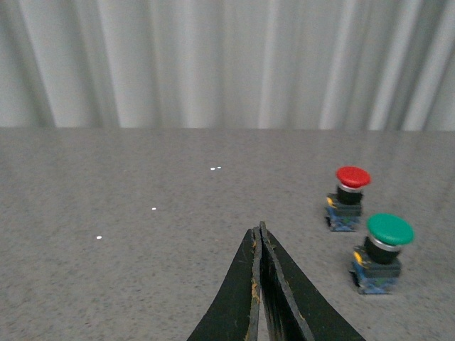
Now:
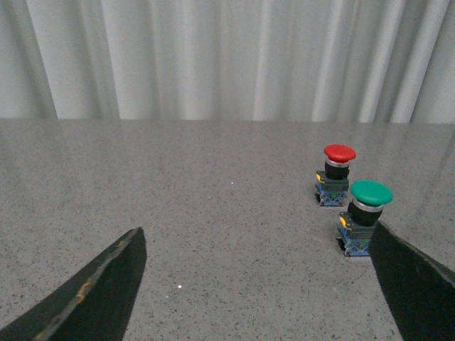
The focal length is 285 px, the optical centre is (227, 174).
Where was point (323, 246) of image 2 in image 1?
[336, 281]
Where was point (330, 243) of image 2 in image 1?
[343, 277]
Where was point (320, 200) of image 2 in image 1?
[331, 225]
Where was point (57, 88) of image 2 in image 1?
[55, 96]
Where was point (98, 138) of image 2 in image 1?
[97, 149]
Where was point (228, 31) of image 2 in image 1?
[232, 36]
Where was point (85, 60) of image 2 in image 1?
[83, 66]
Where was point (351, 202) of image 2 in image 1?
[367, 237]
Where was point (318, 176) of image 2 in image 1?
[330, 200]
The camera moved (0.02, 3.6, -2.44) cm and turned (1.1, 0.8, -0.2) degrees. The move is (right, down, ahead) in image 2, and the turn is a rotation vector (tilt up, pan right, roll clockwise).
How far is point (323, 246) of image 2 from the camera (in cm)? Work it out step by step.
Match in image 1: (336, 281)
Lens distortion: small
Corrected for the turn = (336, 281) rotated by (-1.1, -0.8, 0.2) degrees = (332, 287)
Parallax in y = 287 − 246 = 41 px
Pixels from centre = 287 − 174 = 113 px
Depth = (focal length × move down − pixels from centre × move ahead) ÷ parallax = (285 × 3.6 − 113 × (-2.44)) ÷ 41 = (1026 − (-275.72)) ÷ 41 = 1301.72 ÷ 41 = 31.7 cm
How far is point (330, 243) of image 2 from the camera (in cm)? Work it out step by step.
Match in image 1: (343, 277)
Lens distortion: small
Corrected for the turn = (343, 277) rotated by (-1.1, -0.8, 0.2) degrees = (339, 283)
Parallax in y = 283 − 243 = 40 px
Pixels from centre = 283 − 174 = 109 px
Depth = (focal length × move down − pixels from centre × move ahead) ÷ parallax = (285 × 3.6 − 109 × (-2.44)) ÷ 40 = (1026 − (-265.96)) ÷ 40 = 1291.96 ÷ 40 = 32.3 cm
